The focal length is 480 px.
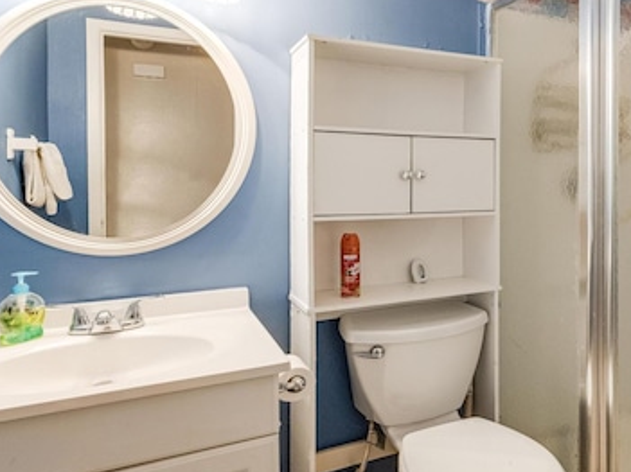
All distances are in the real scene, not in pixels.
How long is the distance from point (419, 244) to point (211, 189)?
29.8 inches

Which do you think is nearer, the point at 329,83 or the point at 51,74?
the point at 51,74

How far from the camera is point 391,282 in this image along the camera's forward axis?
170cm

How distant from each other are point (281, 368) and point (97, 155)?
77 centimetres

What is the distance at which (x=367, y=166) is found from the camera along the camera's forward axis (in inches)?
55.2

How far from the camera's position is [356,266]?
153 cm

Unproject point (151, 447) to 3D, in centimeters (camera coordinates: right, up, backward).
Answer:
(-32, -41, -103)

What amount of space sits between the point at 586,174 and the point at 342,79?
827 millimetres

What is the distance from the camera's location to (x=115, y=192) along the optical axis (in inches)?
53.5

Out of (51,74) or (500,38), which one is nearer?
(51,74)

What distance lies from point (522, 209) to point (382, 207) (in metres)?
0.63

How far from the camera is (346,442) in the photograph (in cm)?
171

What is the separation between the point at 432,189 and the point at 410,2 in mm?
706

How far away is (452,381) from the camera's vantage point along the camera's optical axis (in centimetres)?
156

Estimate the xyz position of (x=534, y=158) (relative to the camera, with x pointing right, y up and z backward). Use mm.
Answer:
(789, 281, -1639)

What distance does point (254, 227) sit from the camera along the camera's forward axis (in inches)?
58.9

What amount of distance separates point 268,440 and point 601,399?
3.39 ft

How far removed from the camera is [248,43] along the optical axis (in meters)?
1.42

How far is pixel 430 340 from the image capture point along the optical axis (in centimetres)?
148

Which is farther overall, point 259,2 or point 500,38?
point 500,38

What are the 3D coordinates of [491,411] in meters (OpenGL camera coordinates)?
(0.59, -0.57, -1.63)
